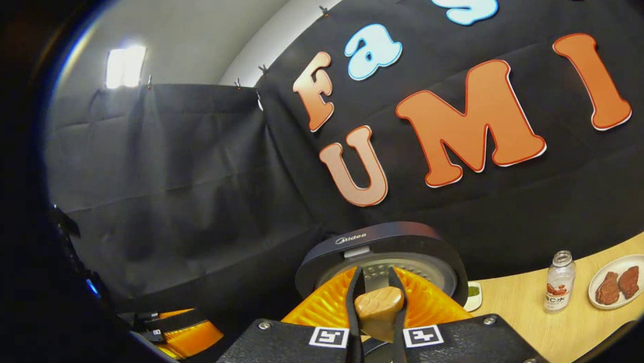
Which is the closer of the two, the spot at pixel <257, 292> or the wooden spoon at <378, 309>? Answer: the wooden spoon at <378, 309>
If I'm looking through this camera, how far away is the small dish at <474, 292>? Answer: ~45 cm
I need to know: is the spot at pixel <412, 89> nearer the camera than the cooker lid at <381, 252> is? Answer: no
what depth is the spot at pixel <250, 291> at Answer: ~74 cm
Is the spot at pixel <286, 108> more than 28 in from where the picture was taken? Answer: yes
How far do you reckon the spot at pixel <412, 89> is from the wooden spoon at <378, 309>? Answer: ~64 cm
